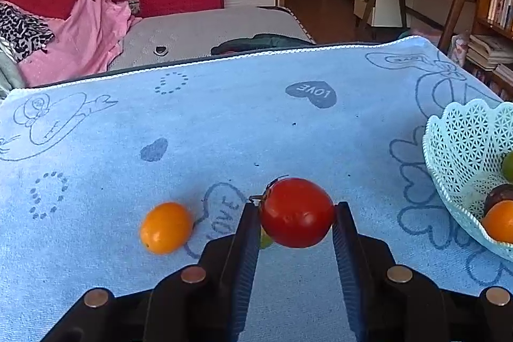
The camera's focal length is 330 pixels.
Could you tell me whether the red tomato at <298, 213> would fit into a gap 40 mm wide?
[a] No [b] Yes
[b]
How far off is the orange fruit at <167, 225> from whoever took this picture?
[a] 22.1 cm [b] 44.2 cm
[a]
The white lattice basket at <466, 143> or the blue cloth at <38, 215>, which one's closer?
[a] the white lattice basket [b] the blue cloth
[b]
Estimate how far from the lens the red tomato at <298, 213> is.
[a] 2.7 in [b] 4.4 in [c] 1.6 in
[b]
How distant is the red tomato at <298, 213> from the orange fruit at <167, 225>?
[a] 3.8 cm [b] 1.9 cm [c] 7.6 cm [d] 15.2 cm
[d]
